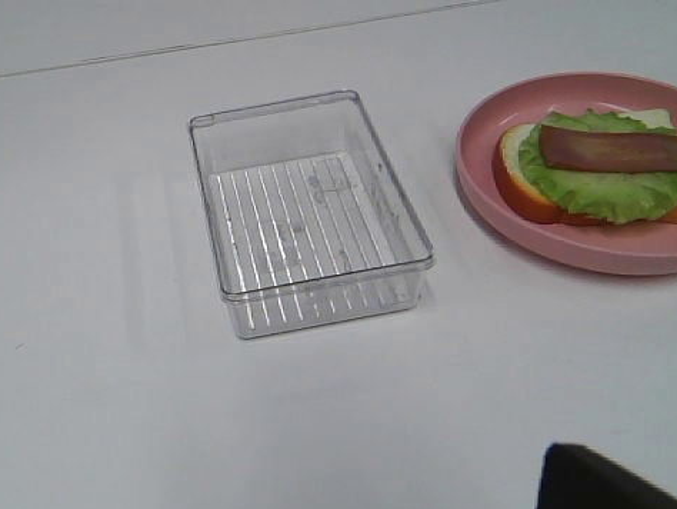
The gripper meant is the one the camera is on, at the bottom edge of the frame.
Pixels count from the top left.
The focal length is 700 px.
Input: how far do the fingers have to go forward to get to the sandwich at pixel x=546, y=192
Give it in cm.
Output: Approx. 38.1 cm
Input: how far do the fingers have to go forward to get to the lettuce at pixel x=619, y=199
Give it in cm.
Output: Approx. 36.8 cm
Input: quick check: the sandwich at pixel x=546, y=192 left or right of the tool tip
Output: Right
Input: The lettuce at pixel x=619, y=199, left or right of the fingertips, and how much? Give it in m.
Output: Right: 0.251 m
